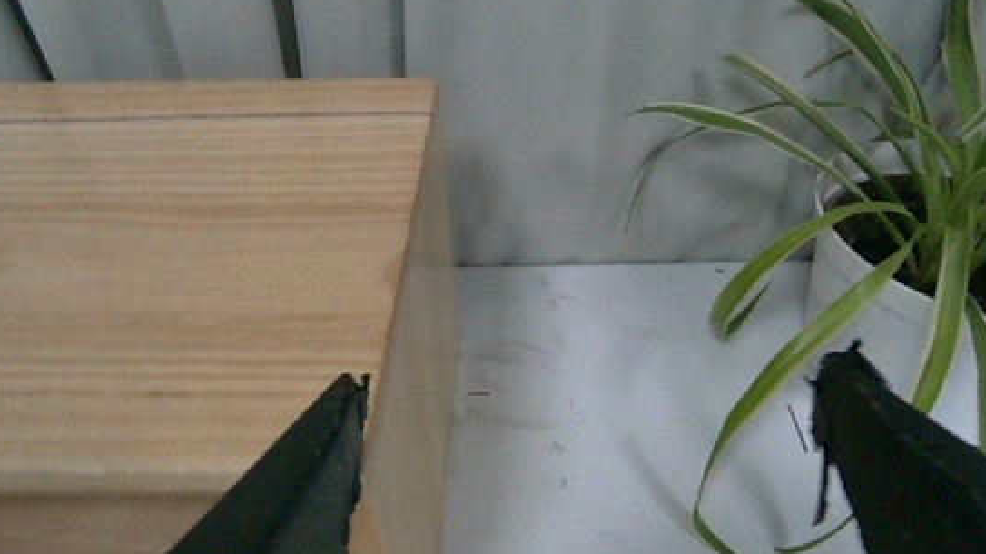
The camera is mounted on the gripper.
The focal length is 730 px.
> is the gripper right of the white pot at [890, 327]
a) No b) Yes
a
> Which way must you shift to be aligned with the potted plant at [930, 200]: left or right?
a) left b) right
b
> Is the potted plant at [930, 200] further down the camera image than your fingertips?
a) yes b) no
b
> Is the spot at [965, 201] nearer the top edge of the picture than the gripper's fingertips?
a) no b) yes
b
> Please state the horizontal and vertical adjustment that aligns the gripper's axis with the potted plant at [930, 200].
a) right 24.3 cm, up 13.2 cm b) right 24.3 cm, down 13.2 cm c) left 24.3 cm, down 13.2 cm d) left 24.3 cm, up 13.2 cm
b
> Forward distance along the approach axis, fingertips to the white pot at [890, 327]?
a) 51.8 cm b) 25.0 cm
b
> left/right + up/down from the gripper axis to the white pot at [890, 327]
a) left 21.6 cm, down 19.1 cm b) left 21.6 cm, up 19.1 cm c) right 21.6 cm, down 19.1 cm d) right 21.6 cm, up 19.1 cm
c
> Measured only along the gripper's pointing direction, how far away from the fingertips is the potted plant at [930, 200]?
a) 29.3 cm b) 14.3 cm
a
